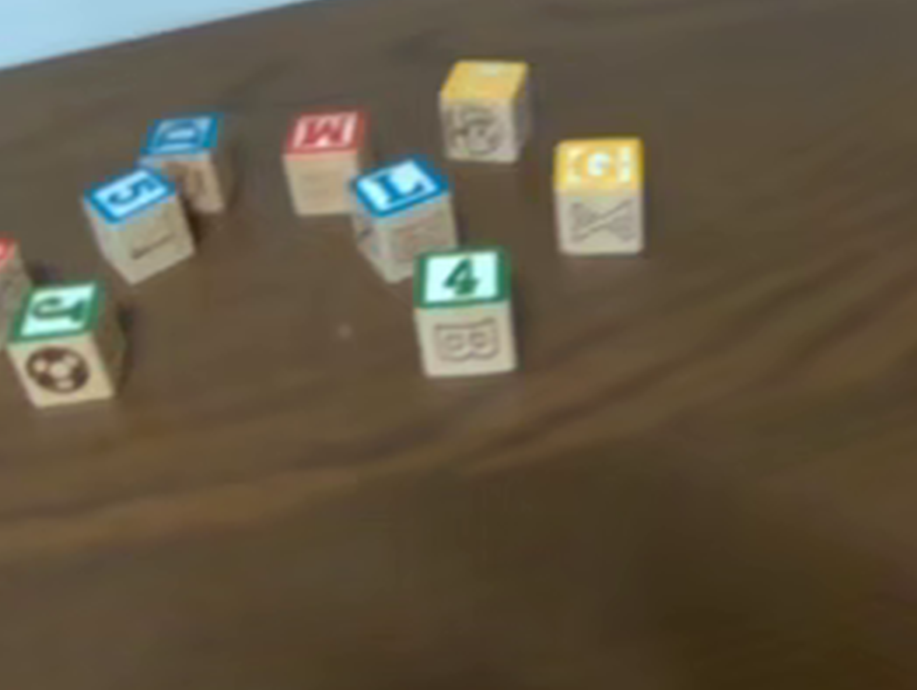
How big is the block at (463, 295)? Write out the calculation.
Physical size ≈ 4.0 cm
Edges: (460, 250), (469, 372)
Apparent size = √((469 - 460)² + (372 - 250)²) = 122 px
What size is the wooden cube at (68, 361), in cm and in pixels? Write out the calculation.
Physical size ≈ 4.1 cm
Edges: (68, 285), (68, 404)
Apparent size = 404 - 285 = 119 px
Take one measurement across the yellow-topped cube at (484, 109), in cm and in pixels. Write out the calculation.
Physical size ≈ 4.1 cm
Edges: (484, 61), (484, 159)
Apparent size = 159 - 61 = 98 px
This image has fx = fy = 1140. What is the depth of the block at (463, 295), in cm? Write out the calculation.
Depth = focal length · physical size / apparent size = 1140 · 4.0 / 122 = 37.4 cm
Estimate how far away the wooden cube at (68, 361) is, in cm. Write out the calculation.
Depth = focal length · physical size / apparent size = 1140 · 4.1 / 119 = 39.3 cm
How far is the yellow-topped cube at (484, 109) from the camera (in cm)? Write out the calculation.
Depth = focal length · physical size / apparent size = 1140 · 4.1 / 98 = 47.7 cm
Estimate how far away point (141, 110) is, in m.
0.558
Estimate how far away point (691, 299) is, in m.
0.387
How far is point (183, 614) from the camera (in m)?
0.319
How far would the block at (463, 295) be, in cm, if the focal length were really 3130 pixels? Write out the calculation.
Depth = focal length · physical size / apparent size = 3130 · 4.0 / 122 = 102.6 cm
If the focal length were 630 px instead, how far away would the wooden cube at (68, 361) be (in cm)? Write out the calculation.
Depth = focal length · physical size / apparent size = 630 · 4.1 / 119 = 21.7 cm
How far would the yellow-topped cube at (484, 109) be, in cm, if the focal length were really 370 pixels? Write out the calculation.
Depth = focal length · physical size / apparent size = 370 · 4.1 / 98 = 15.5 cm
